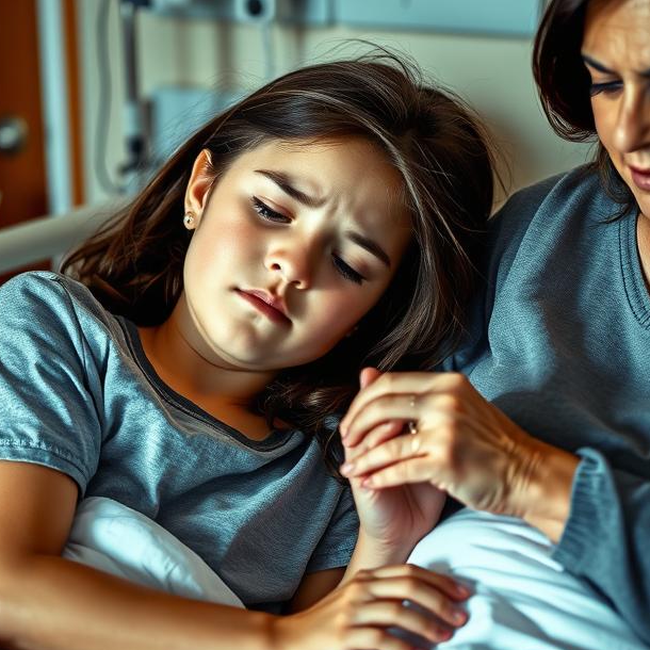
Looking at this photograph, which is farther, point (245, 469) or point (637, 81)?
point (245, 469)

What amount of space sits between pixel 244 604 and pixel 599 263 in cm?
52

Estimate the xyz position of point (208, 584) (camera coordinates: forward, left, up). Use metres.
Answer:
(1.14, 0.11, -0.24)

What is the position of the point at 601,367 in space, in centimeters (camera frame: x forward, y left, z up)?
(121, -28, -4)

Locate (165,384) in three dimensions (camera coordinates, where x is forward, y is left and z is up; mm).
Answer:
(1318, 173, -64)

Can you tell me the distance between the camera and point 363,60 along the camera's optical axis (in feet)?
4.92

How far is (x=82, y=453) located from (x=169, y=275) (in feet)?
1.14

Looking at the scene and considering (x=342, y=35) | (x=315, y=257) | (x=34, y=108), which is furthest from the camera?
(x=34, y=108)

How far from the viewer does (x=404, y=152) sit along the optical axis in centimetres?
133

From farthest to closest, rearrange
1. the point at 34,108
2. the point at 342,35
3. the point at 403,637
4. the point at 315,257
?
the point at 34,108
the point at 342,35
the point at 315,257
the point at 403,637

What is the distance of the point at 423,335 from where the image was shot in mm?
1374

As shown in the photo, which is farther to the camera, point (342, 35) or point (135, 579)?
point (342, 35)

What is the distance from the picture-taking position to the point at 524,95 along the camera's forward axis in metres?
1.90

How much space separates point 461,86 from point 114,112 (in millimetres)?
744

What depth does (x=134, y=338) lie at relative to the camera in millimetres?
1338

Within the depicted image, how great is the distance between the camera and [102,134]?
2367 mm

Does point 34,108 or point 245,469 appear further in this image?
point 34,108

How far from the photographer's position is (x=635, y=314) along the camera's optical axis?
3.98 feet

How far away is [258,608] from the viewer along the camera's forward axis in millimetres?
1283

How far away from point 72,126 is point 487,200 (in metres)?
1.24

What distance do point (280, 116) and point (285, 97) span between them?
0.03m

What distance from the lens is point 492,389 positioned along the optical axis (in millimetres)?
1231

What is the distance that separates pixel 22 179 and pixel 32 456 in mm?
1549
